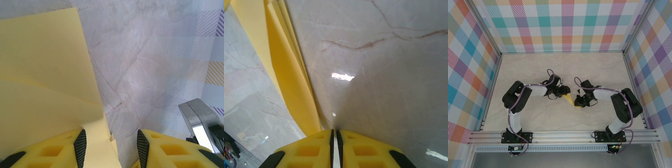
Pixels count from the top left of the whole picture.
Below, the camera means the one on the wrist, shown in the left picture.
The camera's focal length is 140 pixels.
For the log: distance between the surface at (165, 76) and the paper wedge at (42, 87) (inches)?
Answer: Around 6.5 inches.
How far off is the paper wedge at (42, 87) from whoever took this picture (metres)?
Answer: Around 0.069 metres.
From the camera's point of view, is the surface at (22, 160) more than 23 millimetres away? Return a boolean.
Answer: True
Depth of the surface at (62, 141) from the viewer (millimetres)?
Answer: Around 71 millimetres.
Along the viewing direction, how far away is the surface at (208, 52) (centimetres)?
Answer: Around 42.4 centimetres.
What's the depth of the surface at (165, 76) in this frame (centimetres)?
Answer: Around 19.1 centimetres.
